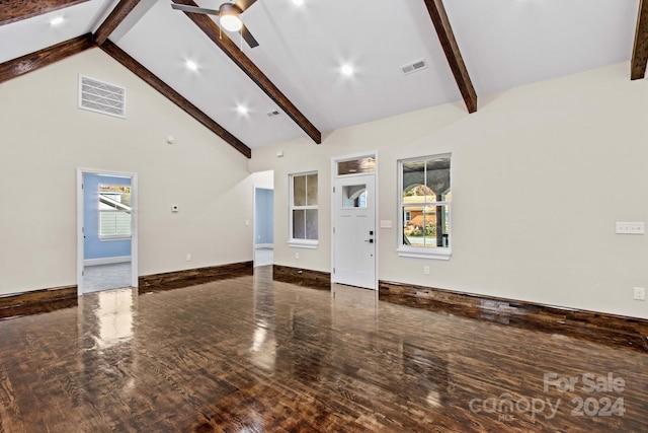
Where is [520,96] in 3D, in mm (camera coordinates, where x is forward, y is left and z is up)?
(4141, -2555, 1550)

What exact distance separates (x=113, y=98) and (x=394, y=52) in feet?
15.7

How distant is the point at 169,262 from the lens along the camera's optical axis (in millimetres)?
6398

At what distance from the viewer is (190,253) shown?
6734 millimetres

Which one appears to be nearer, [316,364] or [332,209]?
[316,364]

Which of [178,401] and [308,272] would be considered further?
[308,272]

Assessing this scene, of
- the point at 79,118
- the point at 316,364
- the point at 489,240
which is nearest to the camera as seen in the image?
the point at 316,364

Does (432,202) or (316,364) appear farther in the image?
(432,202)

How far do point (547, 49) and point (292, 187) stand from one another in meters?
4.86

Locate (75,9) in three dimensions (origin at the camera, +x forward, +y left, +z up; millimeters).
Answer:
(4059, 3161, 2627)

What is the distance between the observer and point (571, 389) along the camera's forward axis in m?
2.34

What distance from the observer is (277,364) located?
9.00 ft

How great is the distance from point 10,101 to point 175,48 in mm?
2413

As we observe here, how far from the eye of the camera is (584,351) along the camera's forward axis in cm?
301

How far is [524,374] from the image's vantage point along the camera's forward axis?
8.41ft

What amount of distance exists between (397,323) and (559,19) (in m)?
3.65

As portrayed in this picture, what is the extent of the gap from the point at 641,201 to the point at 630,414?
2463 millimetres

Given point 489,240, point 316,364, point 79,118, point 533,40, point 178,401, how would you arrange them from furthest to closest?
point 79,118, point 489,240, point 533,40, point 316,364, point 178,401

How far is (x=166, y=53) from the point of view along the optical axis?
205 inches

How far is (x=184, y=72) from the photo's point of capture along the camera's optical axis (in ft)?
18.2

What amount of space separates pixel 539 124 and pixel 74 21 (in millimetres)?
6334

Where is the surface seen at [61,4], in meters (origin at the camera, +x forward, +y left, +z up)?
(3.16, 2.60, 2.10)

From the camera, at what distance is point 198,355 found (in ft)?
9.66
